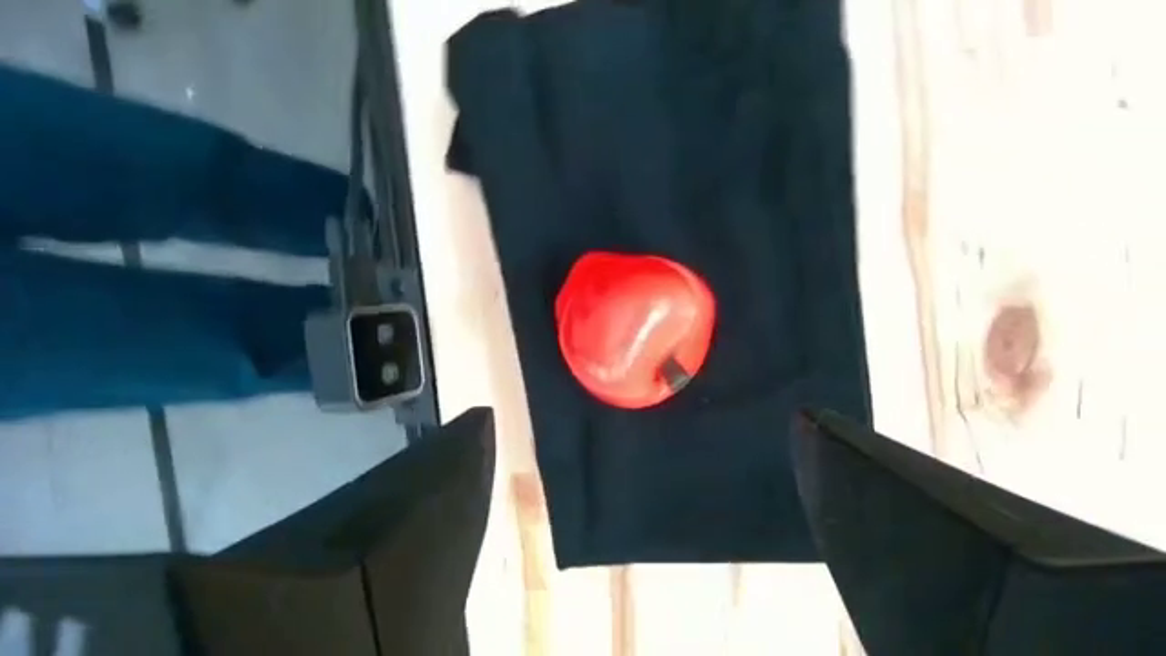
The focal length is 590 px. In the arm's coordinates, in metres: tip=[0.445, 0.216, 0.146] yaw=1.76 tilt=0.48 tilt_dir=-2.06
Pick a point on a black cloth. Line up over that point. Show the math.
Black cloth: pixel (653, 130)
Going straight down, the gripper lands at: (751, 358)
Gap right in the image ~ -0.038 m
Gap up in the image ~ 0.090 m
Image right, in the arm's axes = (cos(yaw), sin(yaw)) = (cos(1.76), sin(1.76)) = (-0.188, 0.982)
Image up, in the arm's axes = (-sin(yaw), cos(yaw)) = (-0.982, -0.188)
Move = gap right * image right + gap up * image up = -0.038 * (-0.188, 0.982) + 0.090 * (-0.982, -0.188) = (-0.081, -0.054) m
New position = tip + move = (0.445, 0.216) + (-0.081, -0.054) = (0.364, 0.162) m
Distance to move = sqrt((-0.081)**2 + (-0.054)**2) = 0.097 m
Already lined up (within 0.02 m)? 0.097 >= 0.02, so no
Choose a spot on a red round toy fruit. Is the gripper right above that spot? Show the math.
Red round toy fruit: pixel (633, 303)
Going straight down, the gripper lands at: (751, 358)
Gap right in the image ~ -0.035 m
Gap up in the image ~ 0.022 m
Image right, in the arm's axes = (cos(yaw), sin(yaw)) = (cos(1.76), sin(1.76)) = (-0.188, 0.982)
Image up, in the arm's axes = (-sin(yaw), cos(yaw)) = (-0.982, -0.188)
Move = gap right * image right + gap up * image up = -0.035 * (-0.188, 0.982) + 0.022 * (-0.982, -0.188) = (-0.015, -0.039) m
New position = tip + move = (0.445, 0.216) + (-0.015, -0.039) = (0.430, 0.177) m
Distance to move = sqrt((-0.015)**2 + (-0.039)**2) = 0.042 m
Lined up (within 0.02 m)? 0.042 >= 0.02, so no
